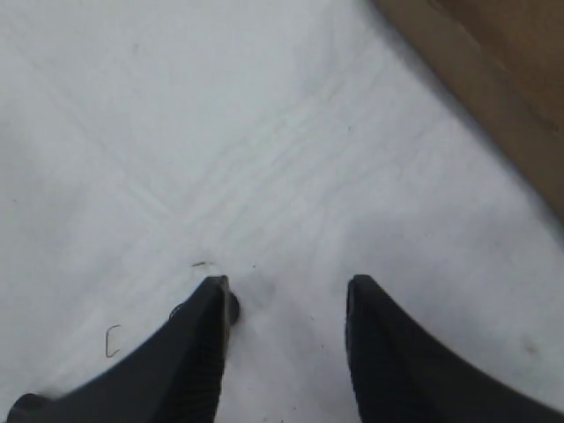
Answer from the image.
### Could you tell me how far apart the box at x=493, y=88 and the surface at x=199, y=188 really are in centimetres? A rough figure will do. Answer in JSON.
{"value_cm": 13}

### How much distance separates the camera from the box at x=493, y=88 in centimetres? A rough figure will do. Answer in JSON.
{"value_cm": 13}

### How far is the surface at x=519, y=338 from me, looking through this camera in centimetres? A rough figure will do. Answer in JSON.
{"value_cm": 17}

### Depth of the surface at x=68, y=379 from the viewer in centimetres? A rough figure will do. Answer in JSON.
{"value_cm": 21}

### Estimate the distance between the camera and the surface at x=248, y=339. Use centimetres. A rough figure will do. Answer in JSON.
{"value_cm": 19}

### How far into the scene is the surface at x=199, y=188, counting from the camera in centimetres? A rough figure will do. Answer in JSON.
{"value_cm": 20}

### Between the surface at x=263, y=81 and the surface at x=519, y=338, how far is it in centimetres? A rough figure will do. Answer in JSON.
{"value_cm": 15}

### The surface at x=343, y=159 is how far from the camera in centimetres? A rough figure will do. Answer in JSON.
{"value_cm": 19}

